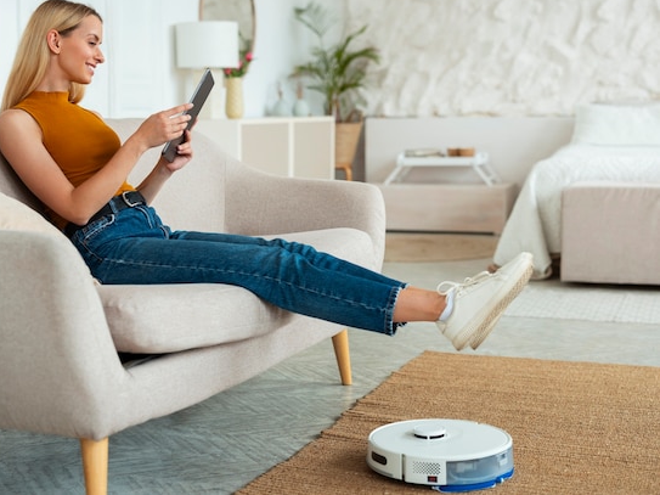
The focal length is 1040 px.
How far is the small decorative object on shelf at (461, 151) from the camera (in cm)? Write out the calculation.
Edges: (446, 152), (475, 151)
Physical span ~ 19.0 cm
Span in pixels = sqrt((475 - 446)**2 + (152 - 151)**2) = 29 px
Depth = focal length * physical span / span in pixels = 1040 * 19.0 / 29 = 681.4 cm
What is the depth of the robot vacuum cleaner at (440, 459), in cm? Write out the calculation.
Edges: (365, 456), (513, 456)
Physical span ~ 28.7 cm
Span in pixels = 513 - 365 = 148 px
Depth = focal length * physical span / span in pixels = 1040 * 28.7 / 148 = 201.7 cm
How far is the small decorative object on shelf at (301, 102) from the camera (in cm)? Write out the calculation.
Edges: (301, 82), (301, 116)
Physical span ~ 21.6 cm
Span in pixels = 116 - 82 = 34 px
Depth = focal length * physical span / span in pixels = 1040 * 21.6 / 34 = 660.7 cm
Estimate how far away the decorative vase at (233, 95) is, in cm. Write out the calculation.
Edges: (234, 77), (234, 119)
Physical span ~ 23.4 cm
Span in pixels = 119 - 77 = 42 px
Depth = focal length * physical span / span in pixels = 1040 * 23.4 / 42 = 579.4 cm
